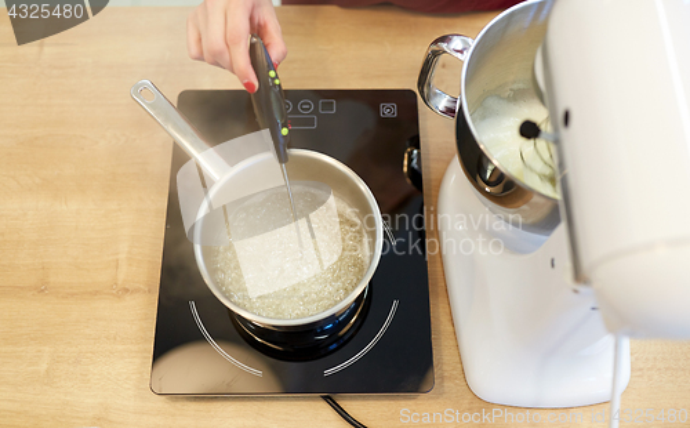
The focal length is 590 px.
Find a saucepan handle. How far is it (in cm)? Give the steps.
Pixel: (178, 127)
Opposite edges: (137, 83), (222, 174)
Size in pixels = sqrt((222 - 137)^2 + (174 - 83)^2) = 125 px
Real size: about 12.5 cm
Depth = focal length * real size / size in pixels = 590 * 12.5 / 125 = 59.0 cm
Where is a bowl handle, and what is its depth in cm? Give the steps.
Pixel: (429, 66)
Opposite edges: (434, 109), (450, 35)
Size in pixels = sqrt((450 - 434)^2 + (109 - 35)^2) = 76 px
Real size: about 7.4 cm
Depth = focal length * real size / size in pixels = 590 * 7.4 / 76 = 57.4 cm
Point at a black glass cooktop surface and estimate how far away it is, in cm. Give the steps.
Pixel: (391, 289)
Opposite edges: (250, 394), (377, 90)
Size in pixels = sqrt((377 - 250)^2 + (394 - 90)^2) = 329 px
Real size: about 34.0 cm
Depth = focal length * real size / size in pixels = 590 * 34.0 / 329 = 61.0 cm
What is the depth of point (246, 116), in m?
0.71
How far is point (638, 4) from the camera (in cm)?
36.3
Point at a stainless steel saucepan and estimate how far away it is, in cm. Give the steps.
Pixel: (297, 169)
Opposite edges: (145, 80), (347, 334)
Size in pixels = sqrt((347 - 145)^2 + (334 - 80)^2) = 325 px
Real size: about 32.4 cm
Depth = focal length * real size / size in pixels = 590 * 32.4 / 325 = 58.8 cm
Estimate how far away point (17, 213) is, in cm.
66.3
